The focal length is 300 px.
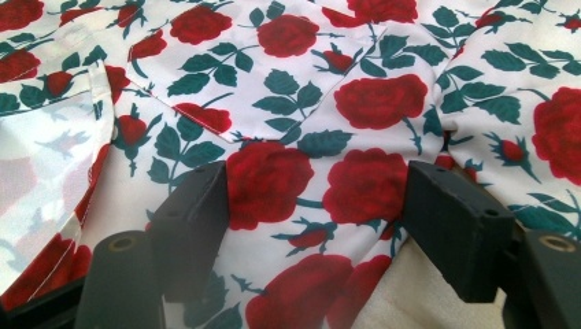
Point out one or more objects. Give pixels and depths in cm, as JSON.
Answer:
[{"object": "rose fabric", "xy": [308, 103], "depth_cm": 12.6}]

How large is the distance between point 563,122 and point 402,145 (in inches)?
2.43

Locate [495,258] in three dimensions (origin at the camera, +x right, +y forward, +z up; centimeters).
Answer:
(4.2, 6.1, -1.9)

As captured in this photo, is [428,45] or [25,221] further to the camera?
[428,45]

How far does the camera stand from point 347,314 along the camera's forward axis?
3.27 inches

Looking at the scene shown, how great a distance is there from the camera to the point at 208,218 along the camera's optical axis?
0.246 feet

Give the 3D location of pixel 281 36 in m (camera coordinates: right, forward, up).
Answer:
(-0.004, 0.152, 0.065)

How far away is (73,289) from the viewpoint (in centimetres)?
5.7

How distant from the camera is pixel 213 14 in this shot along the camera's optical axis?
16.4 cm

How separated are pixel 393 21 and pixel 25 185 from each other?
17.7 centimetres

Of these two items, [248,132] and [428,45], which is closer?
[248,132]

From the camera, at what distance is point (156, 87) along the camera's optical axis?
13.5 centimetres

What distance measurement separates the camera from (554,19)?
0.157 meters

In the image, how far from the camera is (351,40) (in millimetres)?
148

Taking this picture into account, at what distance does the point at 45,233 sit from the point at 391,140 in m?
0.125

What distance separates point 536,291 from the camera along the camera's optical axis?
0.163ft

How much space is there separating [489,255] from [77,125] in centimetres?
14.9

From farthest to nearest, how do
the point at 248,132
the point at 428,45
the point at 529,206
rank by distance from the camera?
the point at 428,45
the point at 248,132
the point at 529,206
